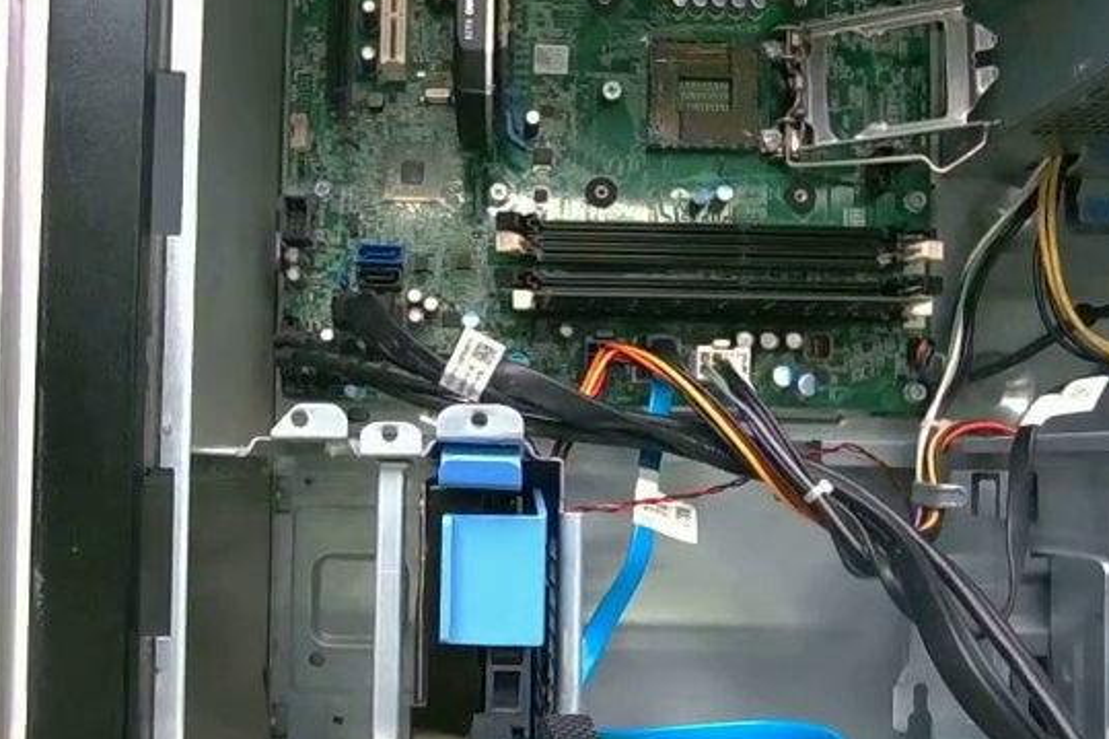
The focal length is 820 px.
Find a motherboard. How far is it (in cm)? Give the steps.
Location: (535, 151)
Edges: (284, 173), (928, 173)
Apparent size = 928 - 284 = 644 px
True size ≈ 24.1 cm
Depth = focal length · true size / apparent size = 820 · 24.1 / 644 = 30.7 cm
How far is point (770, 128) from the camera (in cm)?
30.5
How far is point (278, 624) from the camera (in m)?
0.317
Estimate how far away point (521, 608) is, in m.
0.163
